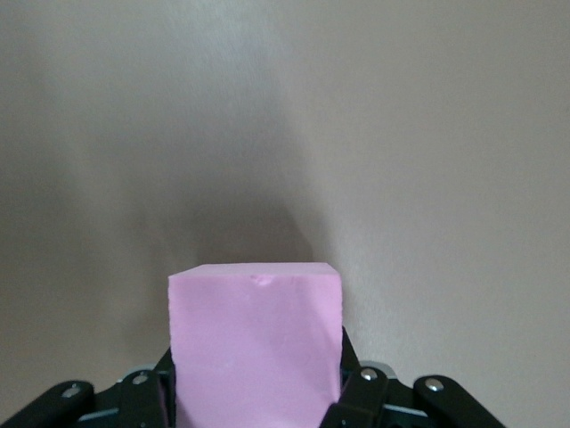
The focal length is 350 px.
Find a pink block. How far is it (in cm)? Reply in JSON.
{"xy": [256, 327], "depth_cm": 11.5}
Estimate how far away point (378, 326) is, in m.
0.200
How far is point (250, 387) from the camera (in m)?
0.114
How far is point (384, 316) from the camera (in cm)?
20.0
